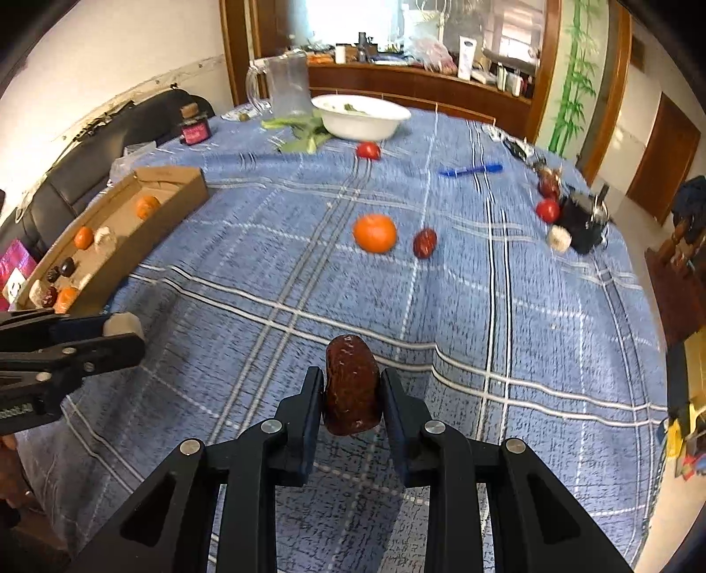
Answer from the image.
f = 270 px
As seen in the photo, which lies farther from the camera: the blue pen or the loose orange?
Farther: the blue pen

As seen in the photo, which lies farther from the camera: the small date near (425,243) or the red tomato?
Farther: the red tomato

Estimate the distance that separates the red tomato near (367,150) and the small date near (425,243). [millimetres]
About 175 mm, straight-line.

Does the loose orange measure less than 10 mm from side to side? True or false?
False

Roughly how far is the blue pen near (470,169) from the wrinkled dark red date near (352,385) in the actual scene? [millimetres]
Just about 333 mm.

